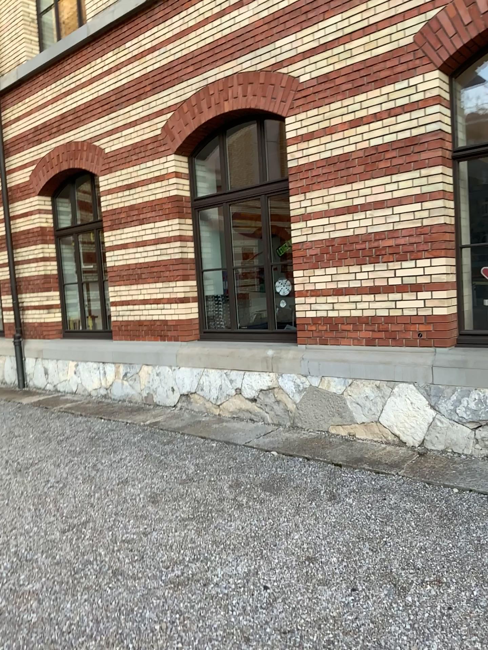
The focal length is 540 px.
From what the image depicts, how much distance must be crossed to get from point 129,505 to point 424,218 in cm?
339

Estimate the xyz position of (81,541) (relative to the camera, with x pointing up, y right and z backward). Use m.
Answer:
(-1.46, -1.06, -3.54)

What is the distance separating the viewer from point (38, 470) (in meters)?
4.97

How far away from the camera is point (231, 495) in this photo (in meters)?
4.10

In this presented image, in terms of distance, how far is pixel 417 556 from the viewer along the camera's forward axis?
3.01 metres

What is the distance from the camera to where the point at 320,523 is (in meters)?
3.51

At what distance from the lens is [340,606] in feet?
8.56

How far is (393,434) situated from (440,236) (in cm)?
180

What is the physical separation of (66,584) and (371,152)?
421cm

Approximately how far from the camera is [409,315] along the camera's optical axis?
4809 millimetres

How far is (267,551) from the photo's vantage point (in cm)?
319

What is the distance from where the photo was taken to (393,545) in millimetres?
3139

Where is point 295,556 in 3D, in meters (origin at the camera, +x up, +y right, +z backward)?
(-1.37, 0.30, -3.11)

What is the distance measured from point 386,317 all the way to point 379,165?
4.57 ft

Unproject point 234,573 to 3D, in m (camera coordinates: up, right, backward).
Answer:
(-1.41, -0.05, -2.97)

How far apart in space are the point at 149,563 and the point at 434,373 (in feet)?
9.27

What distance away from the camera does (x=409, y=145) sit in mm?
4746
